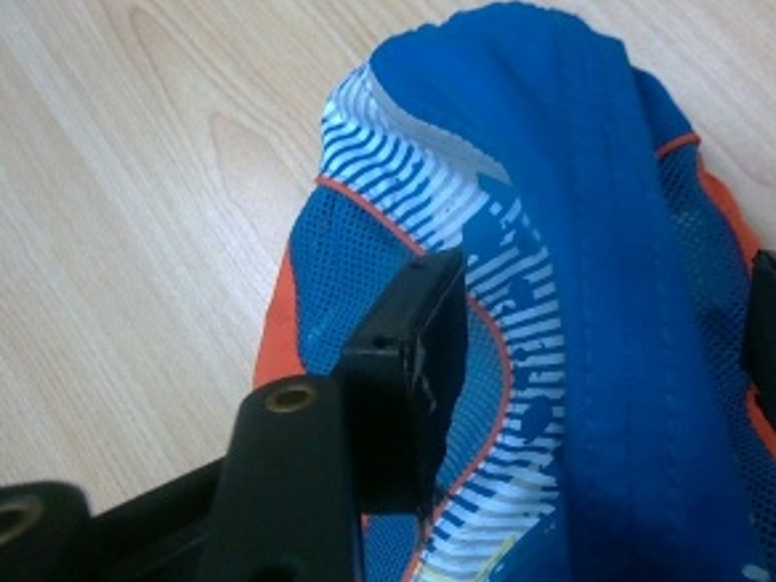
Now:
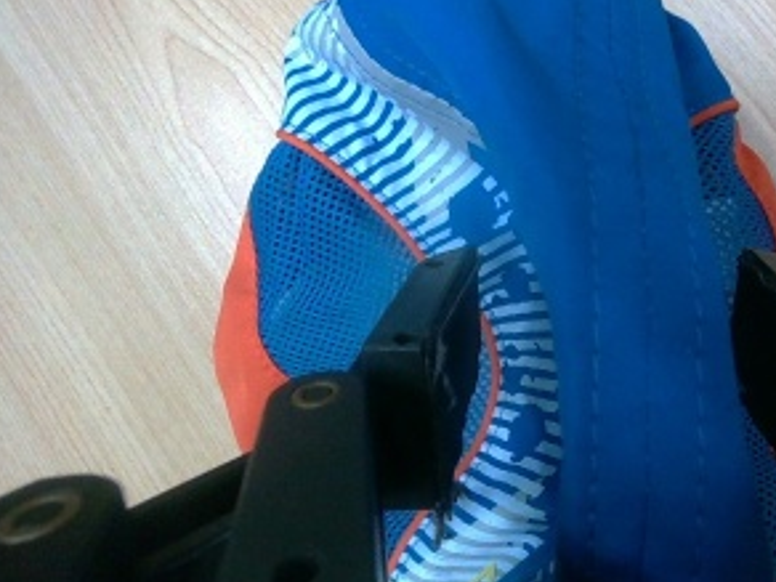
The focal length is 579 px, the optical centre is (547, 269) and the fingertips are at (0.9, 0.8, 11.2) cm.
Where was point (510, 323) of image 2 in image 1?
[518, 329]
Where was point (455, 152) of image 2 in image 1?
[466, 184]
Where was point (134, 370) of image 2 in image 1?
[174, 407]
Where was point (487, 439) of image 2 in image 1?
[502, 431]
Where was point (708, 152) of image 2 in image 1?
[675, 174]
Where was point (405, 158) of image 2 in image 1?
[424, 193]
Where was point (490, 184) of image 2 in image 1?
[496, 209]
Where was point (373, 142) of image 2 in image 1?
[396, 182]
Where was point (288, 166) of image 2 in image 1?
[326, 205]
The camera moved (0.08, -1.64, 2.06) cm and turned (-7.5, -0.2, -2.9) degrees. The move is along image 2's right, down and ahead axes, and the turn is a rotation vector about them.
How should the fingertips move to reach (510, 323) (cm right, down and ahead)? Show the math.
Same point in image 1: (518, 329)
Lens distortion: small
Without the rotation = (518, 329) rotated by (7.5, 0.2, 2.9) degrees = (519, 252)
Shift in y = 252 - 323 = -71 px
Pixels from centre = 252 - 269 = -17 px
Depth = (focal length × move down - pixels from centre × move ahead) / shift = (579 × (-1.64) - (-17) × 2.06) / (-71) = (-949.56 - (-35.02)) / (-71) = -914.54 / (-71) = 12.9 cm
Right of the camera = (x - centre x) × depth / focal length = (510 - 547) × 12.9 / 579 = -0.8 cm
Down from the camera = (y - centre y) × depth / focal length = (323 - 269) × 12.9 / 579 = 1.2 cm
From the fingertips = (right, down, depth) - fingertips = (-0.8, 1.2, 12.9) - (0.9, 0.8, 11.2) = (-1.7, 0.4, 1.7) cm
Between the fingers? maybe
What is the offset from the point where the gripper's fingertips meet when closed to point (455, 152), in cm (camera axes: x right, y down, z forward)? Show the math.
Same point in image 1: (466, 184)
Lens distortion: small
Without the rotation = (466, 184) rotated by (7.5, 0.2, 2.9) degrees = (472, 101)
Shift in y = 101 - 152 = -51 px
Pixels from centre = 101 - 269 = -168 px
Depth = (focal length × move down - pixels from centre × move ahead) / shift = (579 × (-1.64) - (-168) × 2.06) / (-51) = (-949.56 - (-346.08)) / (-51) = -603.48 / (-51) = 11.8 cm
Right of the camera = (x - centre x) × depth / focal length = (455 - 547) × 11.8 / 579 = -1.9 cm
Down from the camera = (y - centre y) × depth / focal length = (152 - 269) × 11.8 / 579 = -2.4 cm
From the fingertips = (right, down, depth) - fingertips = (-1.9, -2.4, 11.8) - (0.9, 0.8, 11.2) = (-2.8, -3.2, 0.6) cm
Between the fingers? no
